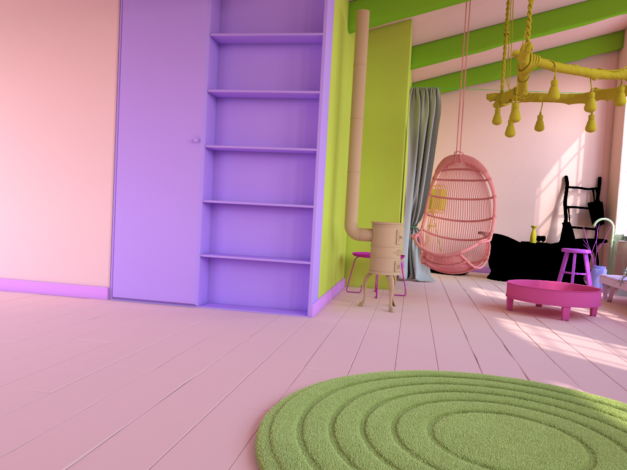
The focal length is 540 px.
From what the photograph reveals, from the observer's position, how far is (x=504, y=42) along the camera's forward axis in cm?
595

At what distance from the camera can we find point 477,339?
4057 mm

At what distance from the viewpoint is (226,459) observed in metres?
1.88

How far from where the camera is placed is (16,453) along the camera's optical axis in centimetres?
184

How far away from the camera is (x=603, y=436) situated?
2.18 metres

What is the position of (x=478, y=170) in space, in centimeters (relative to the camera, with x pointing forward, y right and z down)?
(595, 181, -78)

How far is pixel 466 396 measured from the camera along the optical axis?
2.53m

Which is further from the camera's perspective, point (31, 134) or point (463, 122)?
point (463, 122)

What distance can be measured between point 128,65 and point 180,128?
74 cm

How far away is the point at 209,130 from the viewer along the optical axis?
4732mm

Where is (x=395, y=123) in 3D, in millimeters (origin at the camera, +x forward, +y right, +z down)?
(6506, 979, -1414)

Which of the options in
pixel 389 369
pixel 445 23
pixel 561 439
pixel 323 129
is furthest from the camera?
pixel 445 23

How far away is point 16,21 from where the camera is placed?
4.93 meters

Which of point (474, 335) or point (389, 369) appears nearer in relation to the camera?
point (389, 369)

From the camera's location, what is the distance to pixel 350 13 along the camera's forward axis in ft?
18.3

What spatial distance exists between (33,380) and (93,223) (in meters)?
2.52

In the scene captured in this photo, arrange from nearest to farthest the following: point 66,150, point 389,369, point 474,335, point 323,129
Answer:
point 389,369 < point 474,335 < point 323,129 < point 66,150

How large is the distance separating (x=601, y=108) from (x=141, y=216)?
7.93m

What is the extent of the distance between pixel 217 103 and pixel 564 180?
266 inches

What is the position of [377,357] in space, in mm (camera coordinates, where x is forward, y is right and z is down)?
(3368, 397, 722)

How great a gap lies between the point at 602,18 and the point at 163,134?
19.4 ft

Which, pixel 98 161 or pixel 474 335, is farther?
pixel 98 161

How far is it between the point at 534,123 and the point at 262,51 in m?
6.20
